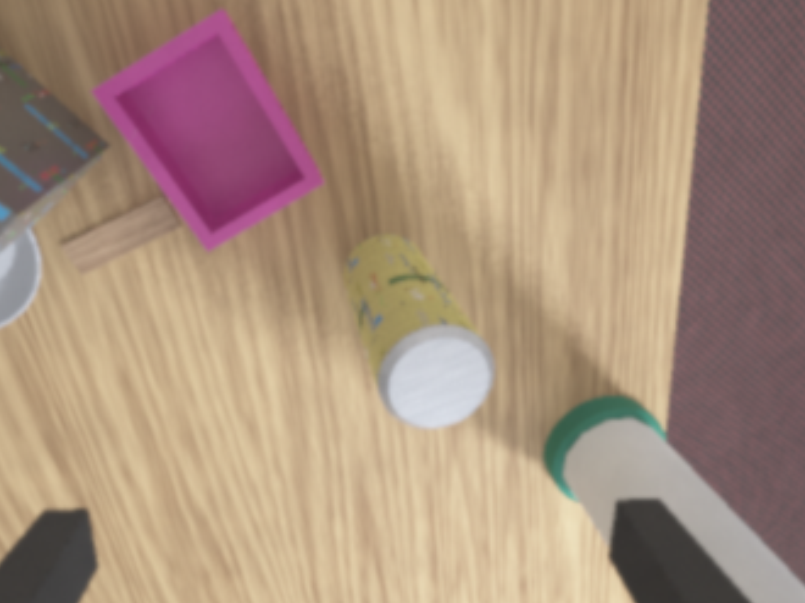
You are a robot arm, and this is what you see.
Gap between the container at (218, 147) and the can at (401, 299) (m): 0.051 m
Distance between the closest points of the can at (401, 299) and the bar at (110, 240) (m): 0.100 m
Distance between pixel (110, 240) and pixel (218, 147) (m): 0.084 m
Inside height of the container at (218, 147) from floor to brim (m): 0.030 m
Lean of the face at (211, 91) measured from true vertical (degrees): 90 deg
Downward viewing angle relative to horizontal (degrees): 63 deg
